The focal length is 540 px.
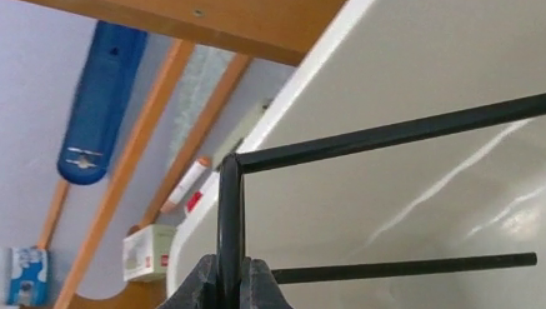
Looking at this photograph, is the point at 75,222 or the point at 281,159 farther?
the point at 75,222

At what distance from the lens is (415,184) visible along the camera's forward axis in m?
0.27

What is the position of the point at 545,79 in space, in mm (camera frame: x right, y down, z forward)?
(108, -29, 221)

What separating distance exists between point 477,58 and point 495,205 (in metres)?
0.11

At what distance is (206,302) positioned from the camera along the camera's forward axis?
10.7 centimetres

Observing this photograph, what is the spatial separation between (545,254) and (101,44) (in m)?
0.29

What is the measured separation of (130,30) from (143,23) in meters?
0.10

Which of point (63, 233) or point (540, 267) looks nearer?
point (540, 267)

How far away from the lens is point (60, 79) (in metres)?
0.70

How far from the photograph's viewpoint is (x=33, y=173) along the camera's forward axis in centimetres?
70.1

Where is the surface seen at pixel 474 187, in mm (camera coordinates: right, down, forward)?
(102, 17, 277)

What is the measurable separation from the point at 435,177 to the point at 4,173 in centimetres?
59.4

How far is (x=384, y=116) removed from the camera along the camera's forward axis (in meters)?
0.22

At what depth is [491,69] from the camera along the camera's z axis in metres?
0.21

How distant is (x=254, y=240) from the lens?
291 millimetres

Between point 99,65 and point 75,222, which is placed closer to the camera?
point 99,65

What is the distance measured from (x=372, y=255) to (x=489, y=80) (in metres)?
0.14

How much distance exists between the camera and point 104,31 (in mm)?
351

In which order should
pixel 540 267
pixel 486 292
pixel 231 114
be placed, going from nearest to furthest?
pixel 540 267, pixel 486 292, pixel 231 114

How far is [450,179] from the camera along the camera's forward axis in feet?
0.89

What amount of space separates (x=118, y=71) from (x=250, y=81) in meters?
0.19

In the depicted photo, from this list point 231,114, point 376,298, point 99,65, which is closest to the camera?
point 376,298

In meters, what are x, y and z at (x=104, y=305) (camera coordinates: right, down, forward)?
(-0.208, 0.186, 0.649)
